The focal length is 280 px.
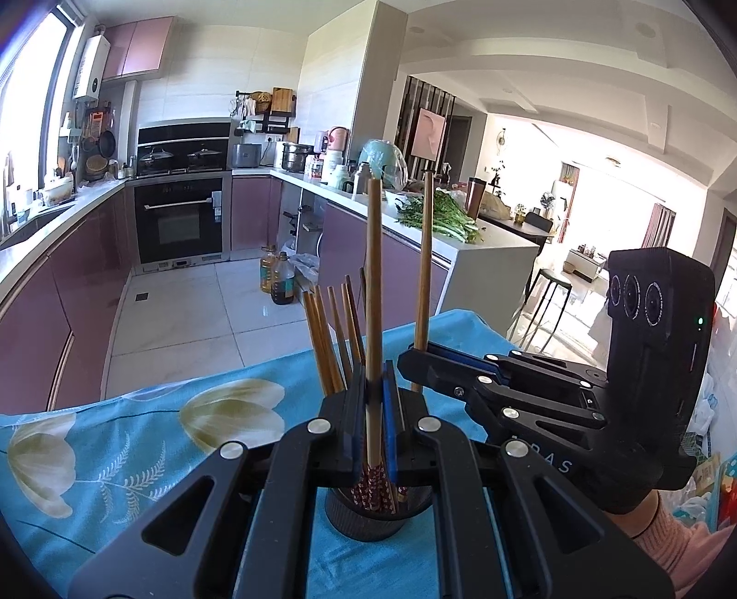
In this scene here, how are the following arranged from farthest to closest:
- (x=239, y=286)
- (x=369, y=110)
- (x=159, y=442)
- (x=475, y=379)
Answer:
1. (x=239, y=286)
2. (x=369, y=110)
3. (x=159, y=442)
4. (x=475, y=379)

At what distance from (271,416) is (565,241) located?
6028 mm

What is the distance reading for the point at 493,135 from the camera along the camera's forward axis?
12.866 feet

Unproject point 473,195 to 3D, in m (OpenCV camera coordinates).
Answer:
(0.439, -0.440, 1.112)

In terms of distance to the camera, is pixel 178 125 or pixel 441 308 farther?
pixel 178 125

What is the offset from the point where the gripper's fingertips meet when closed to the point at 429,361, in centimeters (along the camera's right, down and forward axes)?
(3.0, -0.2, 1.2)

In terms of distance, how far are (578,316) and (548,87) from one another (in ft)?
9.51

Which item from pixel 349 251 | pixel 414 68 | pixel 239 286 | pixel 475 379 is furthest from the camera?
pixel 414 68

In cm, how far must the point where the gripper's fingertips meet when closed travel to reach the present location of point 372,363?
2.6

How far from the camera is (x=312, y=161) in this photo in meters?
1.76

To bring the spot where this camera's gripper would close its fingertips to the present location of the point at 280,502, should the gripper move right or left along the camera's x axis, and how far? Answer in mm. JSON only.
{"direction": "left", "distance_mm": 20}

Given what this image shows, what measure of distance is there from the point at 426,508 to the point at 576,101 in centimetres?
403.4

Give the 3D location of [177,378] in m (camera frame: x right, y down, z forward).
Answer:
(-0.949, 0.393, 1.105)

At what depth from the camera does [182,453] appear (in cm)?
21.6

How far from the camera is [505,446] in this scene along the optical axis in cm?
6.6

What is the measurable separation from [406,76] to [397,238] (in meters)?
3.13

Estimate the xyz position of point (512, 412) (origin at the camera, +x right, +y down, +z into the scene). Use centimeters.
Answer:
(5.5, 4.5, 9.5)

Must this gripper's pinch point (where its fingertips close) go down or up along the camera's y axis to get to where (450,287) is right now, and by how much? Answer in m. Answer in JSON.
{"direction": "up", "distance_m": 0.064}

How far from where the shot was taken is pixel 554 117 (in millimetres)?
2897

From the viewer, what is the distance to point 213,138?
1.89 meters

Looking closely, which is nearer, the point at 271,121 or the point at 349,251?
the point at 349,251

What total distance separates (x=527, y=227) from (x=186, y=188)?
2.81 meters

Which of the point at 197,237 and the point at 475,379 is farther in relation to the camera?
the point at 197,237

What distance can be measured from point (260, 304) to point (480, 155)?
4.12 meters

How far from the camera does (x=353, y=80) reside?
4.858 feet

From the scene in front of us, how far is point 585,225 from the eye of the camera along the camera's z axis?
4.21 meters

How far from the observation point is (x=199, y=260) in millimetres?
2046
